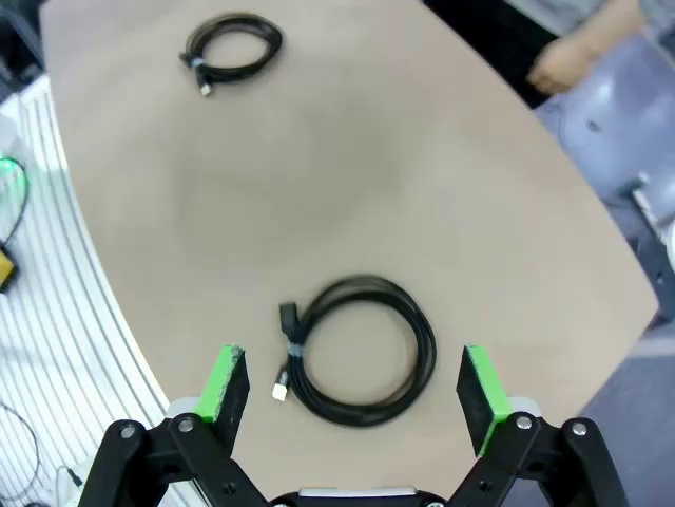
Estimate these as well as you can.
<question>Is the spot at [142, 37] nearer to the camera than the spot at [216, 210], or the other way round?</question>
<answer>The spot at [216, 210].</answer>
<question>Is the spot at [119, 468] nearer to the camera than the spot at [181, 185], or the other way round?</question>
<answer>The spot at [119, 468].</answer>
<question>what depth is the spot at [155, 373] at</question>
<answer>38.0 centimetres.</answer>
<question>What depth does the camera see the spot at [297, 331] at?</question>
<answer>37.9 centimetres.</answer>
